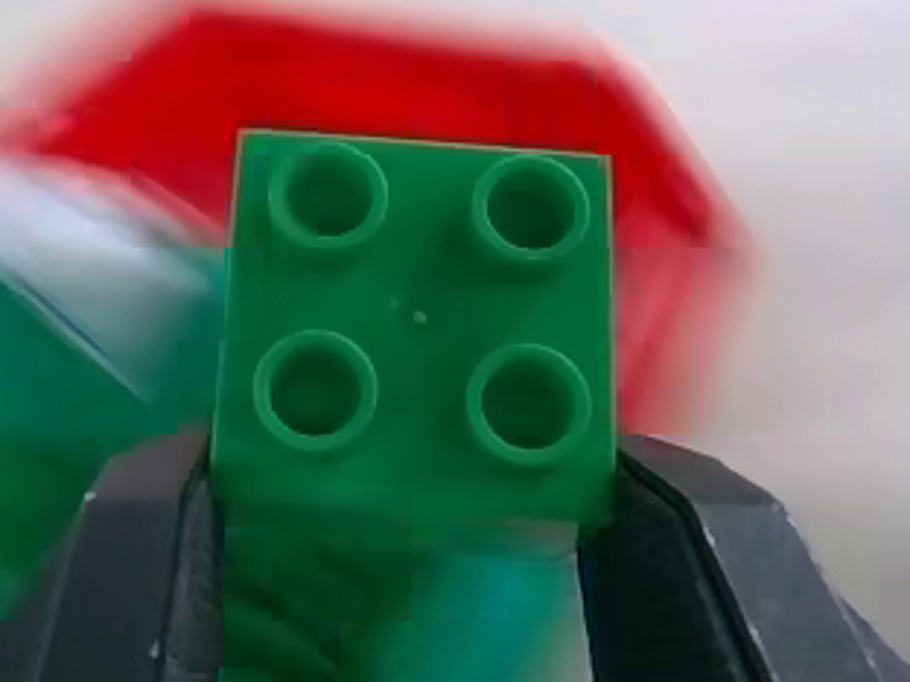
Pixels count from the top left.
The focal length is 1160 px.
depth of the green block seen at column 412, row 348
9.3 centimeters

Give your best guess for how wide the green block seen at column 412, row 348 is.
3.1 centimeters

